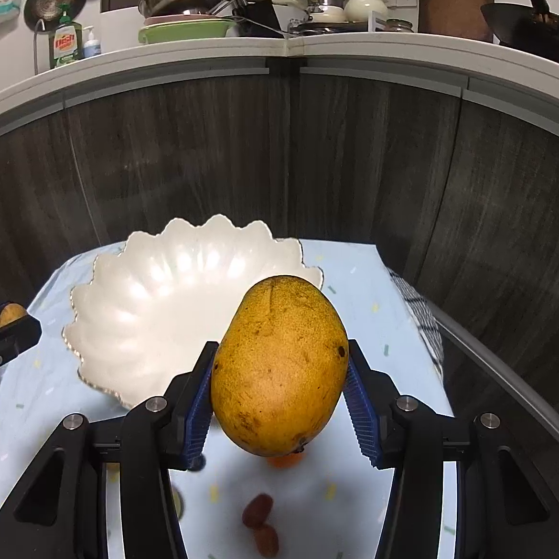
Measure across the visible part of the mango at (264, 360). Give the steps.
Actual span ≈ 4.5 cm
Edges: (222, 339), (339, 397)
Span in the image = sqrt((339 - 222)^2 + (397 - 339)^2) = 131 px
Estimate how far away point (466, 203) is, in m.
0.317
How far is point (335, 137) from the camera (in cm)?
48.3
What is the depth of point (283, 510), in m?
0.178
